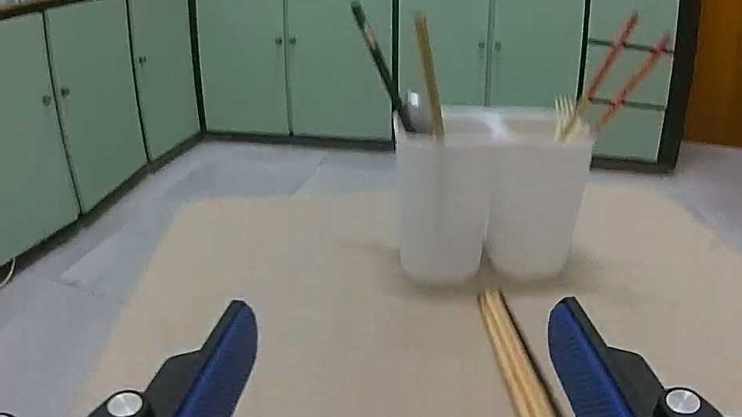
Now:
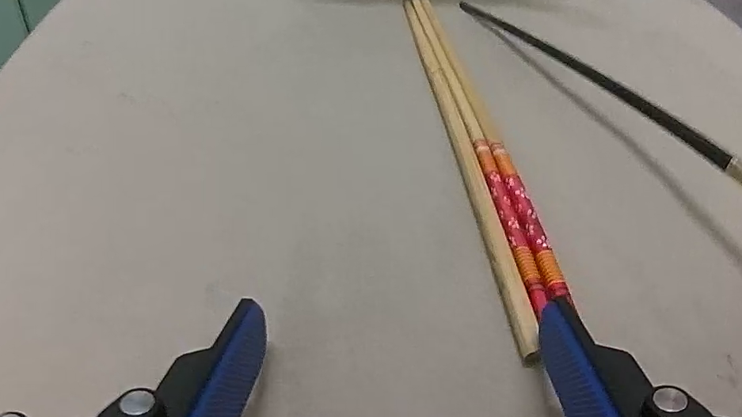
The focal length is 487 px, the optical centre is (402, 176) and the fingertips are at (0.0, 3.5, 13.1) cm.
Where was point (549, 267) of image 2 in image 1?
out of view
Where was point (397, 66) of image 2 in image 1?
[482, 374]
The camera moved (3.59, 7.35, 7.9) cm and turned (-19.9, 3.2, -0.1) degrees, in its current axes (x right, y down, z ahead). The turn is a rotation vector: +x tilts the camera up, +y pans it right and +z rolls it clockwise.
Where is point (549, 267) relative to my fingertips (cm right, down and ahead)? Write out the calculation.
Same point in image 1: out of view, so can't triangulate
Depth ≈ 14.3 cm
Right of the camera ≈ 4.5 cm
Down from the camera ≈ 2.8 cm
Offset = (right, down, depth) - fingertips = (4.5, 2.8, 14.3) - (0.0, 3.5, 13.1) = (4.5, -0.7, 1.2) cm
Between the fingers? maybe
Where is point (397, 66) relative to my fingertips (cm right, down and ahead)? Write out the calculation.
Same point in image 1: (482, 374)
Lens distortion: too large to triangulate
Depth ≈ 23.5 cm
Right of the camera = (x - centre x) × depth / focal length = (397 - 402) × 23.5 / 487 = -0.2 cm
Down from the camera = (y - centre y) × depth / focal length = (66 - 176) × 23.5 / 487 = -5.3 cm
Offset = (right, down, depth) - fingertips = (-0.2, -5.3, 23.5) - (0.0, 3.5, 13.1) = (-0.2, -8.8, 10.4) cm
Between the fingers? no
